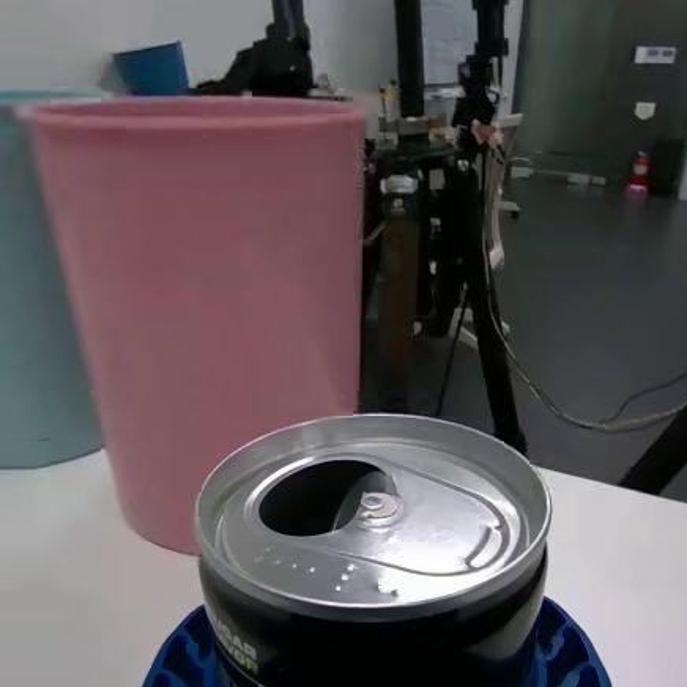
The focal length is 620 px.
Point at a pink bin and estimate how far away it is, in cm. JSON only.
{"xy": [205, 281], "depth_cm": 26.3}
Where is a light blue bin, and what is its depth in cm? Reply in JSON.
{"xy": [46, 402], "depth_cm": 39.2}
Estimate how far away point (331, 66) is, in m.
2.910
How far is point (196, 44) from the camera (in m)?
2.067
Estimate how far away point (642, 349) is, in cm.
272.4
